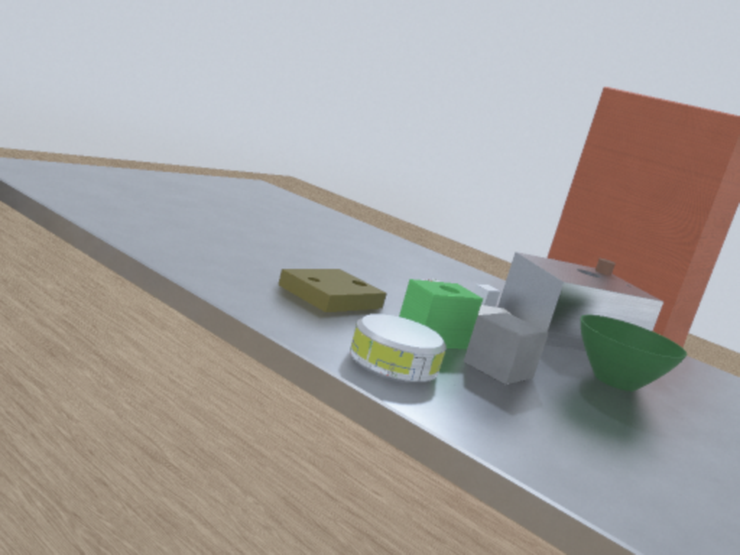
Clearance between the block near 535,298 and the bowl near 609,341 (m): 0.031
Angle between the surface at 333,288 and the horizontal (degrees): 1
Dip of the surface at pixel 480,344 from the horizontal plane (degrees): 90
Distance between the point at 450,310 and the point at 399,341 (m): 0.129
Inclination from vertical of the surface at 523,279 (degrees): 0
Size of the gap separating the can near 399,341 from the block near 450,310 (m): 0.031
